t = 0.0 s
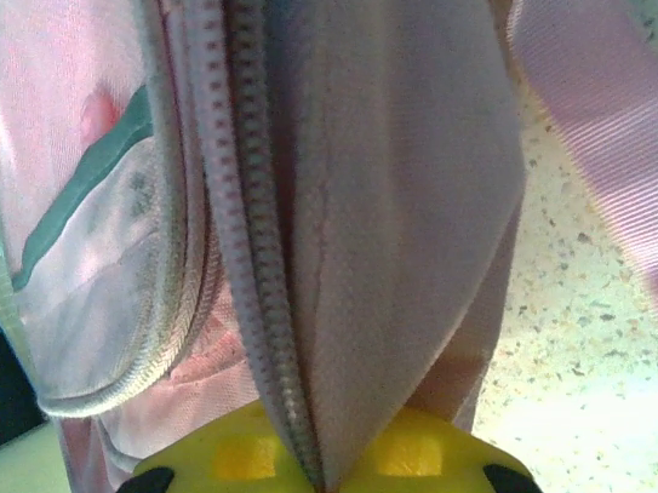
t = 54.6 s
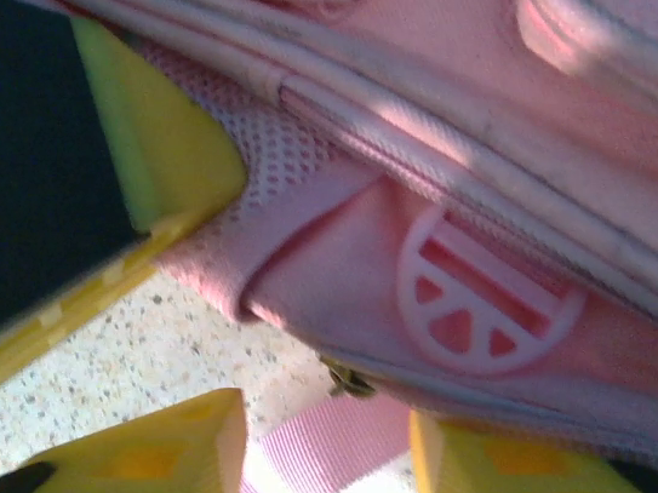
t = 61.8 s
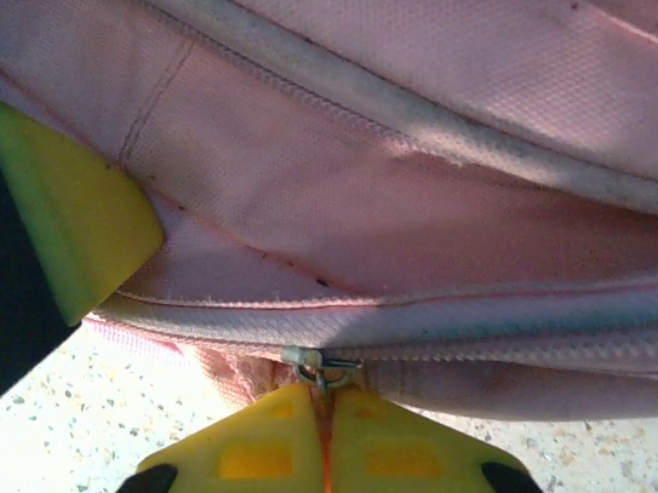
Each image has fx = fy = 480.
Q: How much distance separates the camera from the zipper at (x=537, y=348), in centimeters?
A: About 7.6 centimeters.
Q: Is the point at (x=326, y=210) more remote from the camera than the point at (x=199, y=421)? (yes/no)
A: No.
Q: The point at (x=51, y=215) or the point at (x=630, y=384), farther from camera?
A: The point at (x=630, y=384).
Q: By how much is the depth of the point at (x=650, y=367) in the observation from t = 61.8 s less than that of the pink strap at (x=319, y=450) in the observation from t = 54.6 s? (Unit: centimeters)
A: 7.9 centimeters.
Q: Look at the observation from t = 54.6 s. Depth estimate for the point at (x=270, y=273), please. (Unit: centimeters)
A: About 8.9 centimeters.
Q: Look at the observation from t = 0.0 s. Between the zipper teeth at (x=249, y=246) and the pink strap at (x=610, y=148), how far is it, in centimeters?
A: About 10.5 centimeters.
